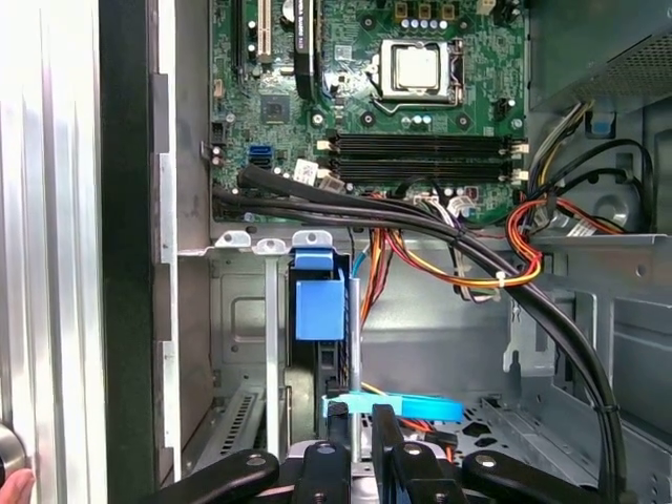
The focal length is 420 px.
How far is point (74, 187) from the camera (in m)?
0.33
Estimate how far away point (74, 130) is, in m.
0.33
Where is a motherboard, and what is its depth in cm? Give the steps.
Location: (353, 97)
Edge pixels: (211, 106), (524, 111)
Size in pixels = √((524 - 211)² + (111 - 106)²) = 313 px
Real size ≈ 24.6 cm
Distance from the camera = focal length · real size / size in pixels = 420 · 24.6 / 313 = 33.0 cm
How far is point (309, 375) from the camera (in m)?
0.19
